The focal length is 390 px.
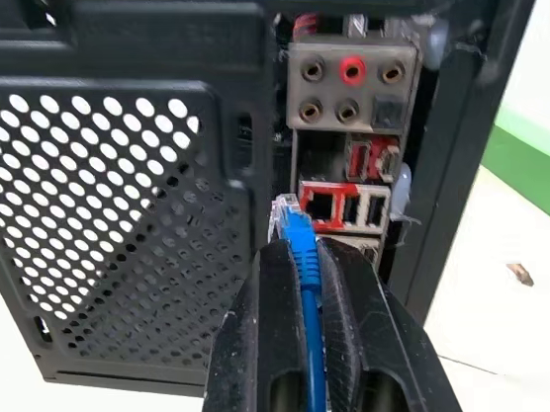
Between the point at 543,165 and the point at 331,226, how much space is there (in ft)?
1.01

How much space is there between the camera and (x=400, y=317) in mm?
67

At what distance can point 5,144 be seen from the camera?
0.12 meters

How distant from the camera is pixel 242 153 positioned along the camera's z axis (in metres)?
0.12

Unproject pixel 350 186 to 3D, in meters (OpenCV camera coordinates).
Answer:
(0.024, -0.006, 0.124)

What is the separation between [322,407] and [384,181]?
7.4cm

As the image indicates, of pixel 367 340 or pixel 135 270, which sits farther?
pixel 135 270

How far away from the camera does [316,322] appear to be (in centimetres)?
8.0

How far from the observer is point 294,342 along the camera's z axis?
0.199 feet

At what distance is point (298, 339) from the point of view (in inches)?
2.40

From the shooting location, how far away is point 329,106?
0.358 ft

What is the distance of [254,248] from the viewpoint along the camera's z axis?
138 mm

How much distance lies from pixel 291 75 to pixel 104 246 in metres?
0.09

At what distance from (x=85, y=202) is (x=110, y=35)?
0.183 feet

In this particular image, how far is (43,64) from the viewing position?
4.13 inches

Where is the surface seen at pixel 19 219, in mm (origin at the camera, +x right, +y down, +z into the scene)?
(-90, 5, 133)

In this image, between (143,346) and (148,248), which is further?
(143,346)

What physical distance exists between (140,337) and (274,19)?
0.14 metres

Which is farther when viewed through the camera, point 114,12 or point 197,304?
point 197,304

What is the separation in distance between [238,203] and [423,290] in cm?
8.0

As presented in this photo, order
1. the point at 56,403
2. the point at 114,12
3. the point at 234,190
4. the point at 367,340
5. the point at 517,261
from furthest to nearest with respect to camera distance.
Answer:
1. the point at 517,261
2. the point at 56,403
3. the point at 234,190
4. the point at 114,12
5. the point at 367,340

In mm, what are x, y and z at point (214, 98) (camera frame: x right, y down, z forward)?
(-17, -30, 109)

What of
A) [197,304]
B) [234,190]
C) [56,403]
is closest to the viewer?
[234,190]
